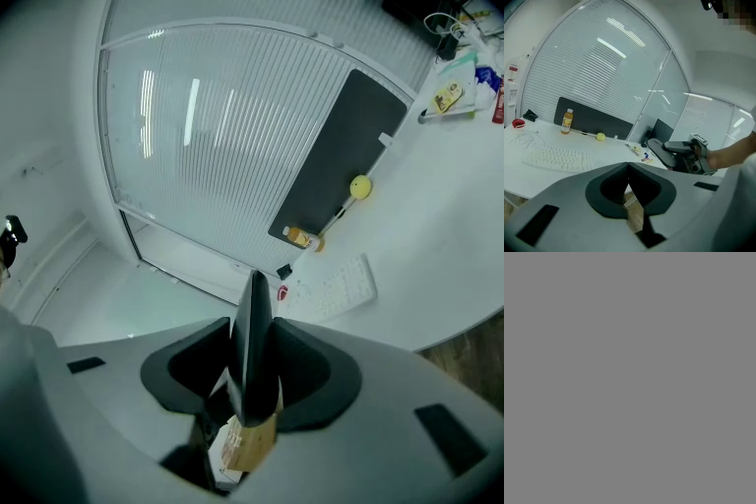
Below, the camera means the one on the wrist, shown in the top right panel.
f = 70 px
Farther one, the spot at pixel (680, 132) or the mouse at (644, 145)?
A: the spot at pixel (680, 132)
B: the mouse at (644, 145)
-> A
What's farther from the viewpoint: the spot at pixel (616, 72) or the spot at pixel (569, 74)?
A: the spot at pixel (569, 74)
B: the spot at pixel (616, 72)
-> B
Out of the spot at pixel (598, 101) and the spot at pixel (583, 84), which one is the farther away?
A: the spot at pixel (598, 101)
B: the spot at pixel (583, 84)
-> A
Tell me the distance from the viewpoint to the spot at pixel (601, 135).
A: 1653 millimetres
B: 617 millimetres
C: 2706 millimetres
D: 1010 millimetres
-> B
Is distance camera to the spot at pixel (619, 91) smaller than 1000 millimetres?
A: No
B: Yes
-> B
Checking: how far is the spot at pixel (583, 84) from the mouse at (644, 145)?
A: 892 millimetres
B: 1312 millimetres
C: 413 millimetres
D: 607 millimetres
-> A
